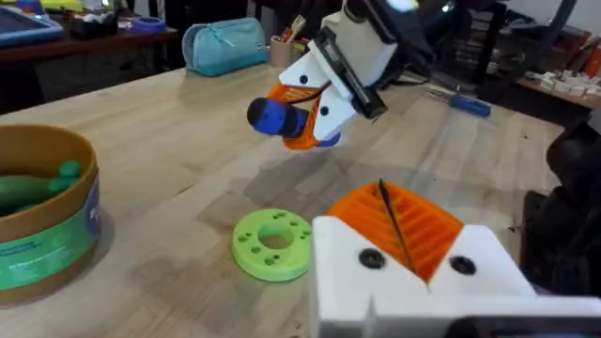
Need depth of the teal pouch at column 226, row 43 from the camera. 722 millimeters
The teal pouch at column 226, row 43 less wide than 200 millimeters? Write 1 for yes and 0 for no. 1
